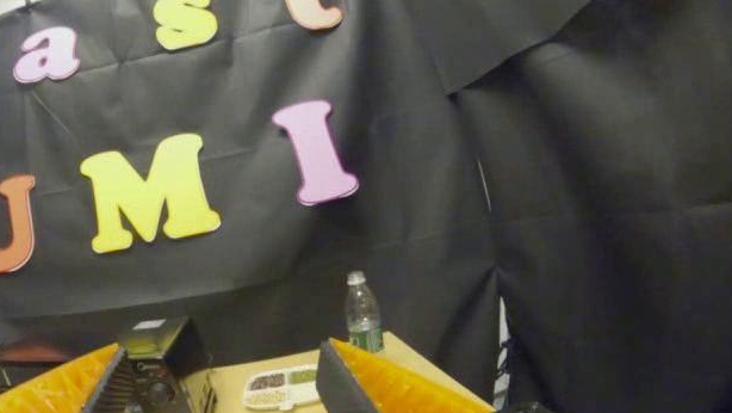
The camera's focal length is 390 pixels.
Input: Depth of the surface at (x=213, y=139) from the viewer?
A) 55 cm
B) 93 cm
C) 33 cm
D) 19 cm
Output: B
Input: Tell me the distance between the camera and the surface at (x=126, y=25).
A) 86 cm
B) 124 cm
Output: A
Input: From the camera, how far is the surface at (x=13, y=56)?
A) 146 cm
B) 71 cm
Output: B
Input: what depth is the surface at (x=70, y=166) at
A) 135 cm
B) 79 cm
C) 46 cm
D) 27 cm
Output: B
